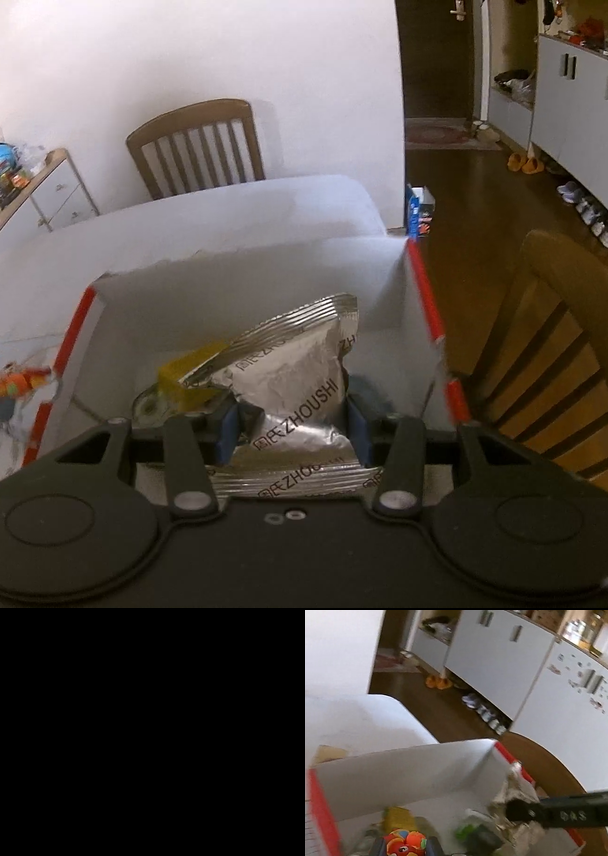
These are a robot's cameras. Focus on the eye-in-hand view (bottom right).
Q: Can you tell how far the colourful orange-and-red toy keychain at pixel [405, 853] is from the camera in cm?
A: 12.9
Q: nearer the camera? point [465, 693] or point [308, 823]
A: point [308, 823]
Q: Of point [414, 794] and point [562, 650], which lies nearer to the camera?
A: point [414, 794]
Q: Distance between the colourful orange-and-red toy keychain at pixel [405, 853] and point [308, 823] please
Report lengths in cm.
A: 24.8
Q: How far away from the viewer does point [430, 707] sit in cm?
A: 235.0
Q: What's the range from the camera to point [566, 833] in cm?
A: 32.7
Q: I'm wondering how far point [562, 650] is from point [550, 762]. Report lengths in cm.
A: 146.2
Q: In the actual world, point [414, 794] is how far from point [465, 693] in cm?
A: 244.6
